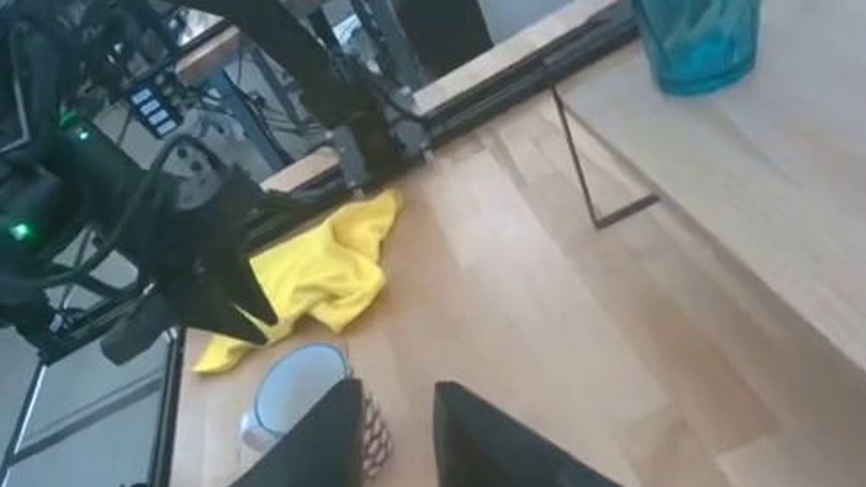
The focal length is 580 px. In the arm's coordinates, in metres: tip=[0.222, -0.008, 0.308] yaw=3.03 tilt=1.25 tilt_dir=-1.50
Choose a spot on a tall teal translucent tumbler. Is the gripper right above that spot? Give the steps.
Tall teal translucent tumbler: at (699, 31)
Going straight down, the gripper lands: below the image
Gap right in the image ≈ 0.177 m
Gap up in the image ≈ 0.334 m
Image right, in the arm's axes = (cos(yaw), sin(yaw)) = (cos(3.03), sin(3.03)) = (-0.994, 0.111)
Image up, in the arm's axes = (-sin(yaw), cos(yaw)) = (-0.111, -0.994)
Move = gap right × image right + gap up × image up = 0.177 × (-0.994, 0.111) + 0.334 × (-0.111, -0.994) = (-0.213, -0.312) m
New position = tip + move = (0.222, -0.008) + (-0.213, -0.312) = (0.009, -0.320) m
Distance to move = √((-0.213)² + (-0.312)²) = 0.378 m
Lined up (within 0.02 m)? 0.378 ≥ 0.02, so no
